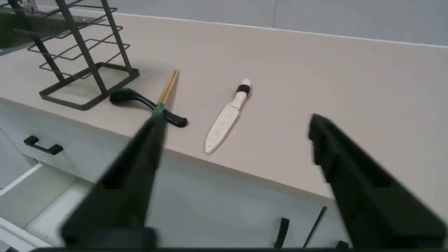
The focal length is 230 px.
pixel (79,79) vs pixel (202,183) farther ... pixel (79,79)
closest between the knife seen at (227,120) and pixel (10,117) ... the knife seen at (227,120)
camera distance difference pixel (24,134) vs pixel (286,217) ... 19.3 centimeters
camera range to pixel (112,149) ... 40.3 centimeters
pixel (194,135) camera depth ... 34.3 centimeters
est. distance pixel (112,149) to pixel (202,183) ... 17.5 centimeters
